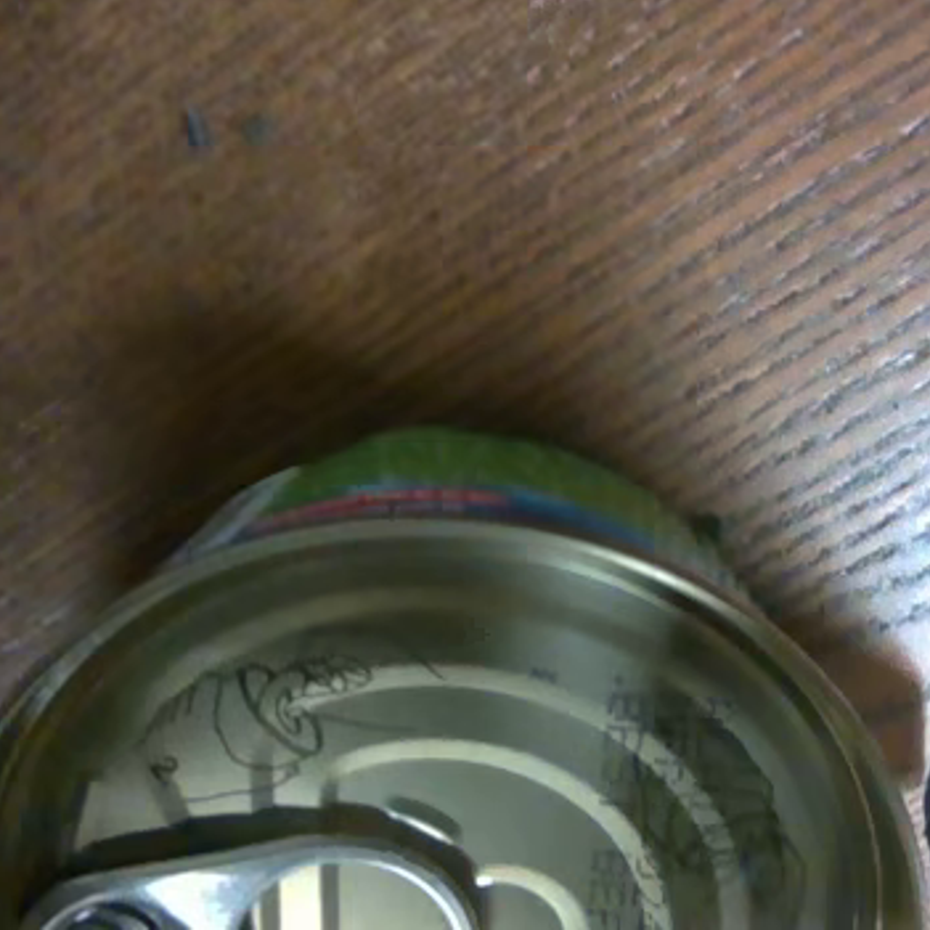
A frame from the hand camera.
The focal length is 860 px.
To aim directly at the container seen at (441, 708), the end effector must shift, in its own camera frame, up.
The container appears at a camera distance of 3 inches.
